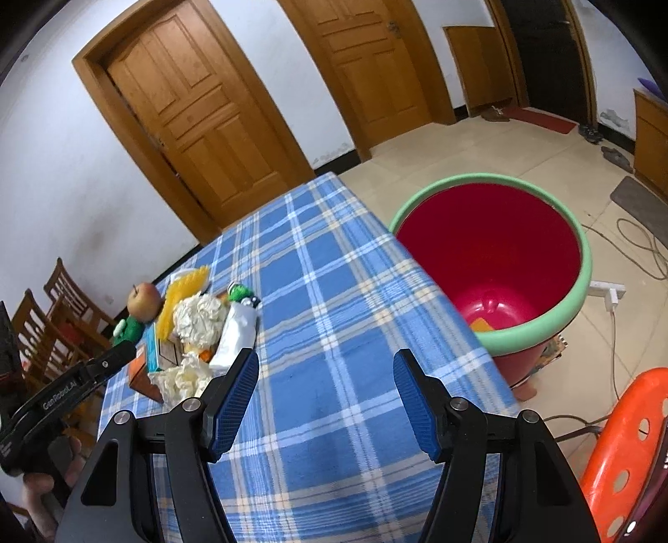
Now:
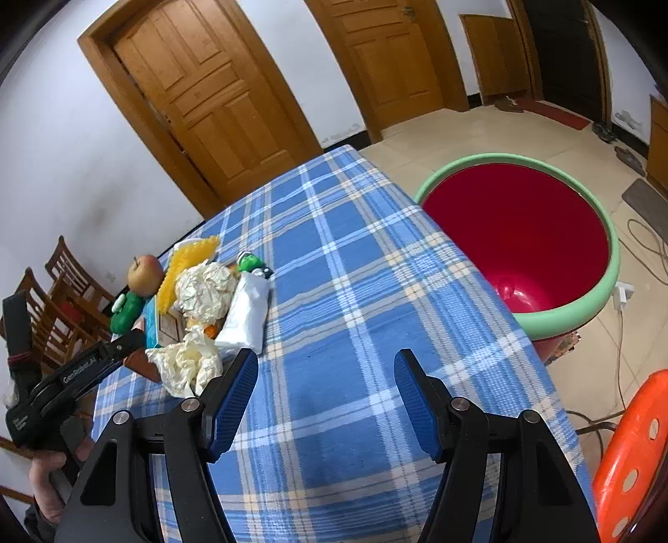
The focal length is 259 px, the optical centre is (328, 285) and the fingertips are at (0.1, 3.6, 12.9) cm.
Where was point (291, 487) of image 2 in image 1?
[277, 490]
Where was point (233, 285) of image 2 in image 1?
[224, 314]
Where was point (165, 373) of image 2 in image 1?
[166, 393]
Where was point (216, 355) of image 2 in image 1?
[211, 377]
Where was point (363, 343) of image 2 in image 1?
[337, 364]
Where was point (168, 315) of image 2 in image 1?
[167, 342]
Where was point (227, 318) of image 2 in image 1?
[220, 344]
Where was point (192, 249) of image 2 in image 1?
[185, 282]
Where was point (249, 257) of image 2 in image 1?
[239, 287]
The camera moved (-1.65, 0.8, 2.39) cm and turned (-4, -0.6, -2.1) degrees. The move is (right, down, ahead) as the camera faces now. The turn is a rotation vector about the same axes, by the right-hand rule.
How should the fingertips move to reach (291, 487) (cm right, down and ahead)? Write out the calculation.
Match in image 1: (277, 490)
Lens distortion: too large to triangulate
Estimated depth ~ 12.2 cm
Right of the camera ~ -2.3 cm
Down from the camera ~ 12.4 cm
Offset = (right, down, depth) - fingertips = (-2.3, 12.4, 12.2) - (0.1, 3.6, 12.9) = (-2.4, 8.8, -0.7) cm
Would closing now pinch that exact spot? no
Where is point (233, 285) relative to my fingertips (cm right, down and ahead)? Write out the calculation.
Match in image 1: (224, 314)
Lens distortion: small
With the camera's turn undone = (224, 314) rotated by (4, 0.6, 2.1) degrees = (227, 292)
Disparity in y = 292 - 285 = 7 px, too small to triangulate
Estimated depth ~ 21.1 cm
Right of the camera ~ -8.2 cm
Down from the camera ~ 0.0 cm
Offset = (right, down, depth) - fingertips = (-8.2, 0.0, 21.1) - (0.1, 3.6, 12.9) = (-8.3, -3.6, 8.2) cm
Would closing now pinch that exact spot? no
